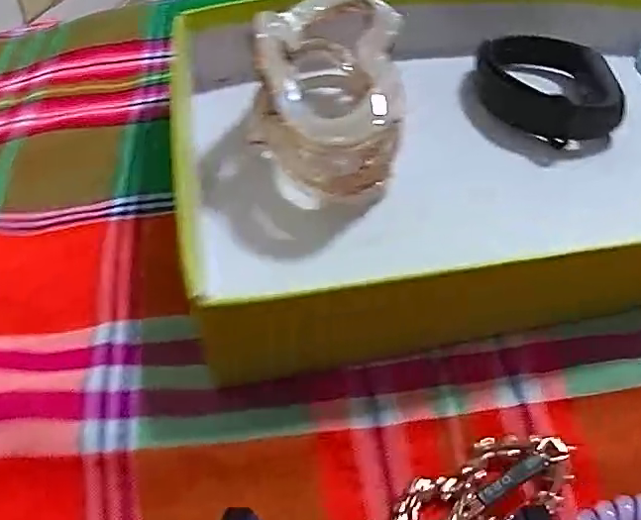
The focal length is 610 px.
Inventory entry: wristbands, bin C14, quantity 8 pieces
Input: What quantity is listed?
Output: The listed quantity is 8 pieces.
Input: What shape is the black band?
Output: The black band is a rounded loop, like a ring.
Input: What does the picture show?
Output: It shows a few small items in and around an open box on a bright plaid cloth.
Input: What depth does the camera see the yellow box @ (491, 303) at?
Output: 14.0 centimetres
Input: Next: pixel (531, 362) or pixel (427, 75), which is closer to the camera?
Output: pixel (531, 362)
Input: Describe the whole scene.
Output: An open yellow-green box with a pale interior sits on a colorful plaid cloth. Inside it are a clear, peach-tinted glassy object and a black band. A shiny chain and part of a purple coil lie on the cloth in front of the box.
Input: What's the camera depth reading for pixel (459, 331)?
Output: 14.7 centimetres
